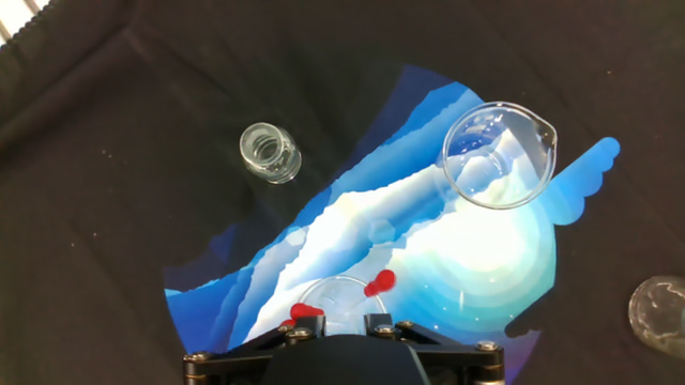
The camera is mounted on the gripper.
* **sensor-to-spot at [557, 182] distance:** 0.450 meters
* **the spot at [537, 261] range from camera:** 0.444 meters
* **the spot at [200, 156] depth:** 0.469 meters
